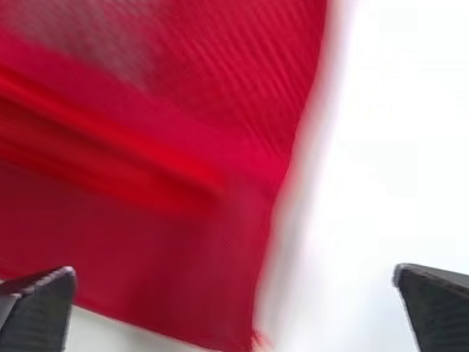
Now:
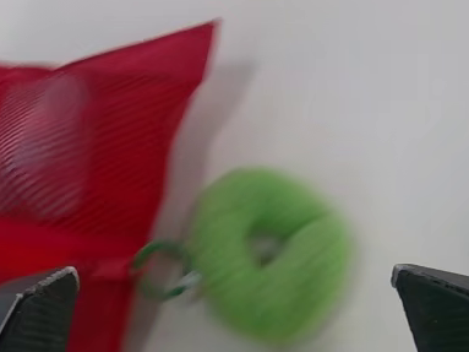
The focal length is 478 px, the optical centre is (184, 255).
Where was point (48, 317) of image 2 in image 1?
on the gripper
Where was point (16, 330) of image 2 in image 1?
on the gripper
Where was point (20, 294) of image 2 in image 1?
on the gripper
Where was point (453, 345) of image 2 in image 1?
on the gripper
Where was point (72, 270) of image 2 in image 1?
on the gripper
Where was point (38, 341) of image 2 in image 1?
on the gripper
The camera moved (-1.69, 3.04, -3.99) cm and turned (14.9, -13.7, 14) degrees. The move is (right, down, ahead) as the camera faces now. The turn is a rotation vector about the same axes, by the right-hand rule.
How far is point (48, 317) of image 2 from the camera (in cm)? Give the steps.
Match in image 1: it moves with the camera, so can't triangulate
Depth by eye ≈ 8.3 cm
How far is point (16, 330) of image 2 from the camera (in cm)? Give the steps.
Match in image 1: it moves with the camera, so can't triangulate
Depth by eye ≈ 6.9 cm
